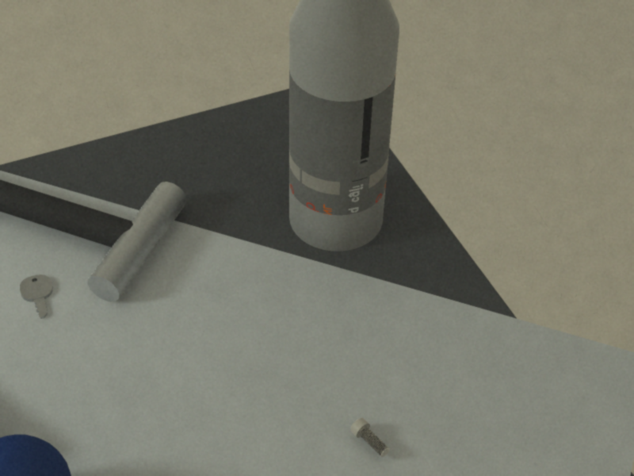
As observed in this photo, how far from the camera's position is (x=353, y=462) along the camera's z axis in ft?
2.303

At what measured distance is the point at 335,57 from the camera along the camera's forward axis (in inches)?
27.64

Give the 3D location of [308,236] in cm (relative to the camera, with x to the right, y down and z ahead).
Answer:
(-0.7, -0.1, 83.4)

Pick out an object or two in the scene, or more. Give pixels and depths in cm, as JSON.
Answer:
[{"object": "bolt", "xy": [368, 436], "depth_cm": 70.6}]

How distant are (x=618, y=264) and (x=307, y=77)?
58.40 inches

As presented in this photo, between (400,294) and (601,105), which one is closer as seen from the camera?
(400,294)

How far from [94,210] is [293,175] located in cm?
15.9

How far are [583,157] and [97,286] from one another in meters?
1.689

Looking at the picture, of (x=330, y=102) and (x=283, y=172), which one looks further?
(x=283, y=172)

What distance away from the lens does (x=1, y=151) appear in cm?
226.9

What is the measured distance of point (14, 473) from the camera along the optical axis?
24.30 inches

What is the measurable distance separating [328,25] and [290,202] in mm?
183

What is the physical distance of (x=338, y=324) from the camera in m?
0.784

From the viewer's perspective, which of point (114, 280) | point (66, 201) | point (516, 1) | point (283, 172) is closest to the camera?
point (114, 280)

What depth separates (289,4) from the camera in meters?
2.676

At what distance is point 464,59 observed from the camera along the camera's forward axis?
8.297ft

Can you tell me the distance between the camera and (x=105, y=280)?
77.7cm

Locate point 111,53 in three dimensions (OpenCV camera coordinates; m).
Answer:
(-0.489, -0.438, 2.519)
